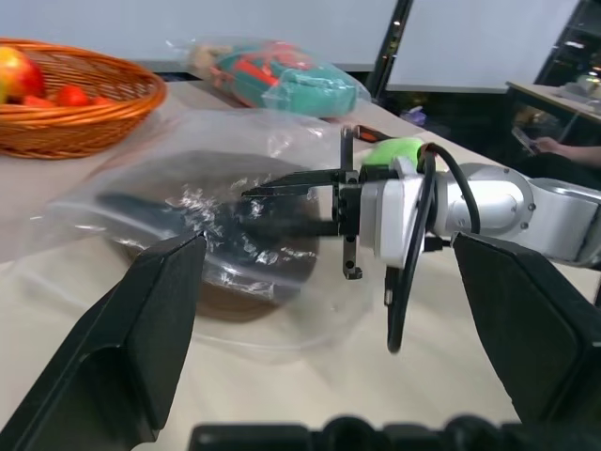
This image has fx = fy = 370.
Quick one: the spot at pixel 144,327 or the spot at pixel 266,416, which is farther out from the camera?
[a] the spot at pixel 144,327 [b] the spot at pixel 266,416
b
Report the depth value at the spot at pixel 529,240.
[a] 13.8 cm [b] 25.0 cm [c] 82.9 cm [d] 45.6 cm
b
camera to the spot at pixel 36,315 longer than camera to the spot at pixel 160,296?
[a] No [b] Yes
b
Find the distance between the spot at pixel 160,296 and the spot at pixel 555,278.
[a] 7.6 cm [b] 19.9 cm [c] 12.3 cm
a
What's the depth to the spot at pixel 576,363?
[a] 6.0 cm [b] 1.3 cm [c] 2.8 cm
a
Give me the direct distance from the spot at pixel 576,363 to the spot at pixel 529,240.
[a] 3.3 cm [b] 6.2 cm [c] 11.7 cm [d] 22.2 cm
d
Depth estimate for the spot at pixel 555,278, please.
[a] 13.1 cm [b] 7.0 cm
b
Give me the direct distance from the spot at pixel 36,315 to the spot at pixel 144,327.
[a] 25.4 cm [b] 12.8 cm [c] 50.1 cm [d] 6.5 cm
a
